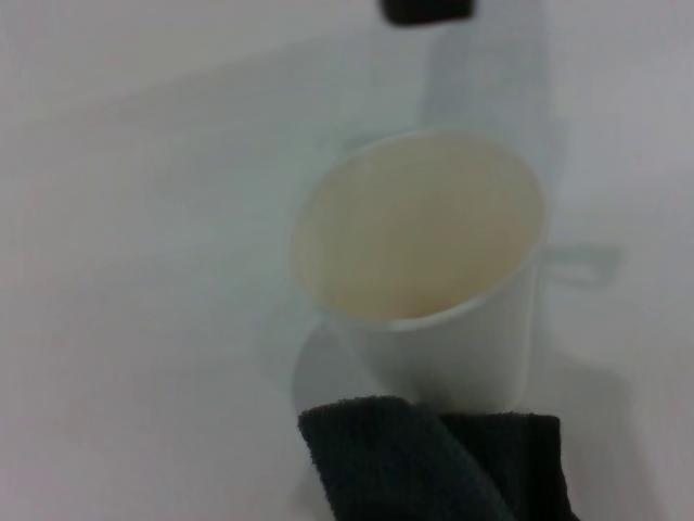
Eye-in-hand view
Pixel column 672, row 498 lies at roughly 19.5 centimeters from the camera.
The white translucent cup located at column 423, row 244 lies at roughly 22.4 centimeters from the camera.
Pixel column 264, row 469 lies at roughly 23.5 centimeters from the camera.
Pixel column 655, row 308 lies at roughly 23.6 centimeters from the camera.
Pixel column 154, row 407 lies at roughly 26.6 centimeters from the camera.
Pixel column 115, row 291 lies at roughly 31.6 centimeters from the camera.
